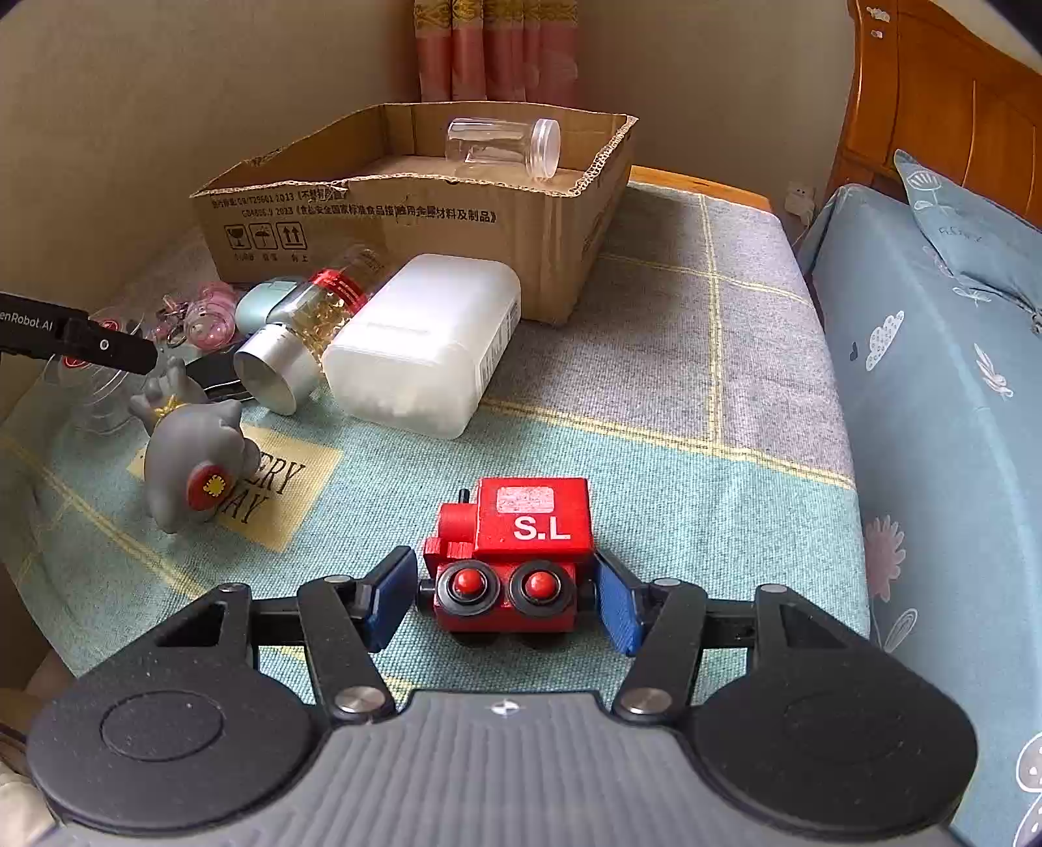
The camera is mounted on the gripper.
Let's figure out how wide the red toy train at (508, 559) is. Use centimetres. Best guess: 4.7 cm.
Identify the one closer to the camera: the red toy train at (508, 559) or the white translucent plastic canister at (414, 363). That would be the red toy train.
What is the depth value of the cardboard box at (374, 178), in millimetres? Depth: 205 mm.
